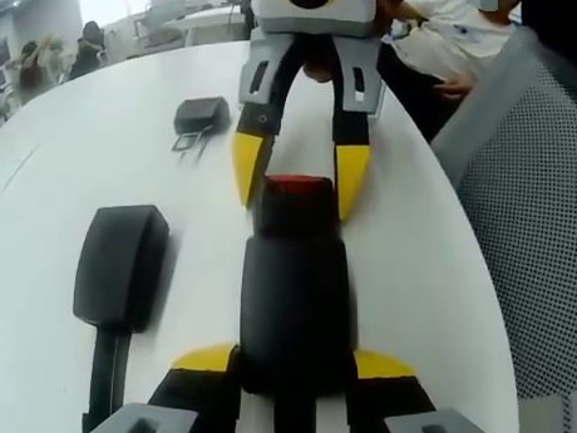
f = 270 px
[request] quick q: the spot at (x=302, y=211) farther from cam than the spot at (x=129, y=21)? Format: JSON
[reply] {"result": false}
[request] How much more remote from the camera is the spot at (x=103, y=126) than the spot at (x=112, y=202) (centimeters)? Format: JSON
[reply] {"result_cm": 9.6}
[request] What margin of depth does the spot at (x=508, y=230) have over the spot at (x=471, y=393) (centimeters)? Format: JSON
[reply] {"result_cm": 6.6}
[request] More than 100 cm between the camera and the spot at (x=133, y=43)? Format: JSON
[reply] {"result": true}
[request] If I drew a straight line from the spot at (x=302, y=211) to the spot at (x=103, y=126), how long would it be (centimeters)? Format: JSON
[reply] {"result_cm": 31.8}
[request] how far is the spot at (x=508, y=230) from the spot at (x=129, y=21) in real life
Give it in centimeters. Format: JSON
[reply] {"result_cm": 435.3}
